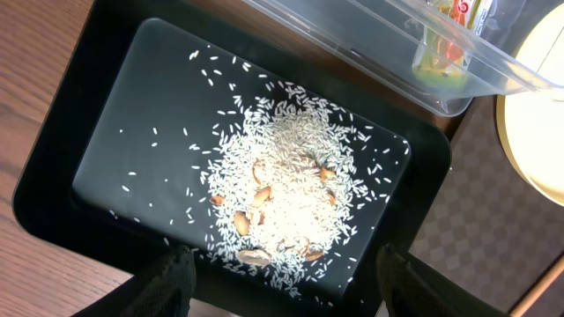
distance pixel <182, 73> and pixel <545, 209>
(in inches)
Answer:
13.5
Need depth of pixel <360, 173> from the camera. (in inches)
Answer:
9.7
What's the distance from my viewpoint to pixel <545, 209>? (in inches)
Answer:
10.4
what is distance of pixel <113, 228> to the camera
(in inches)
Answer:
9.1
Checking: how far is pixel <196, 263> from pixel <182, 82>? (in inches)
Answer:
5.9
